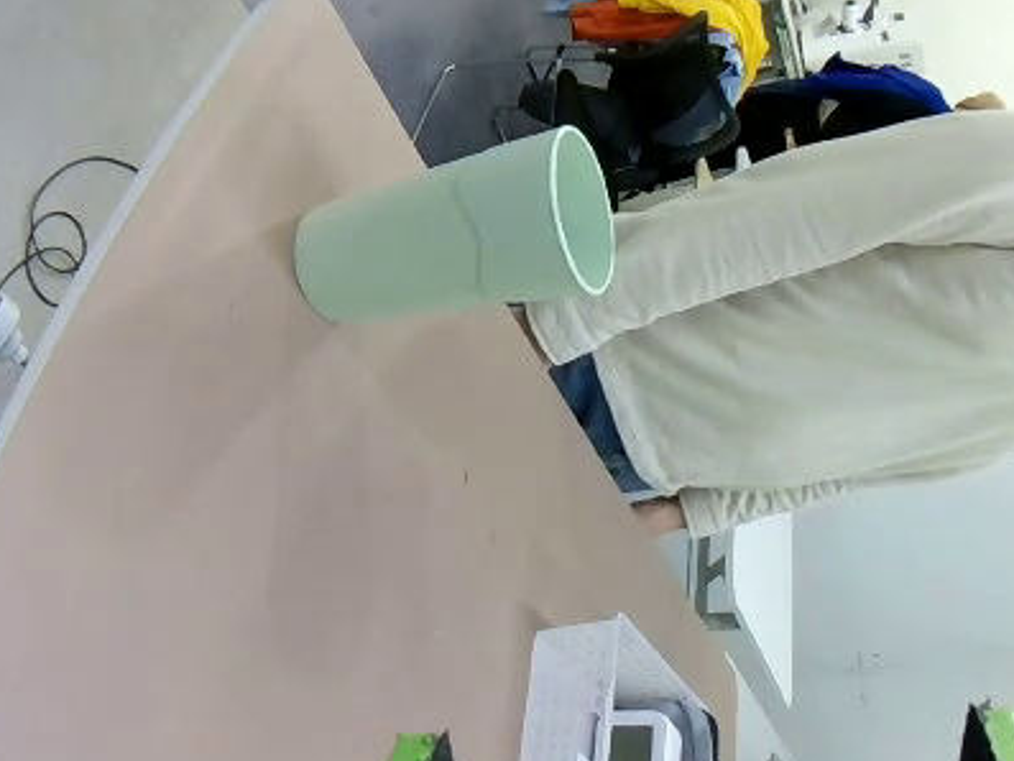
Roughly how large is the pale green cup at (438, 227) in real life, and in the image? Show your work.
True span ≈ 17.1 cm
Opposite edges: (298, 244), (610, 207)
Span in the image = sqrt((610 - 298)^2 + (244 - 207)^2) = 314 px
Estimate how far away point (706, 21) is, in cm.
214.1
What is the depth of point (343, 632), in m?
0.491
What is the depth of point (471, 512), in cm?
64.5
